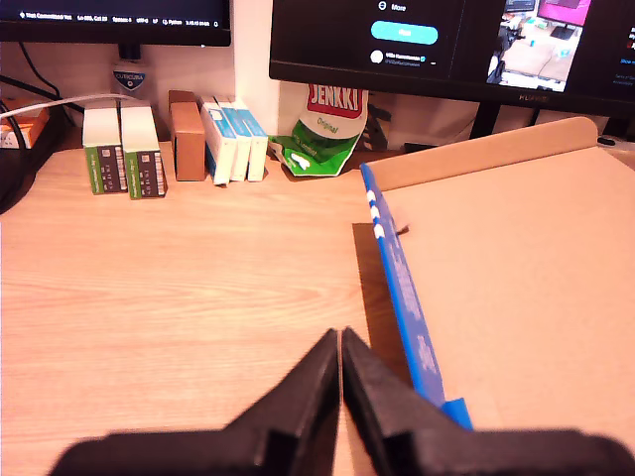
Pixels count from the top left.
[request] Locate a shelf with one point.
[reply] I can't spot any shelf.
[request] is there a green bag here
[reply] Yes.
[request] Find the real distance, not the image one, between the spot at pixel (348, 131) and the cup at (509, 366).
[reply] No cup in view, so I can't say.
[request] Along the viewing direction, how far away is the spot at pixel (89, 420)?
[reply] It's 0.236 metres away.
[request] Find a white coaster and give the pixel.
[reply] I'd need a view that shows the white coaster, and this one doesn't.
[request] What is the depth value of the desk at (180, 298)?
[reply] That's 0.322 metres.
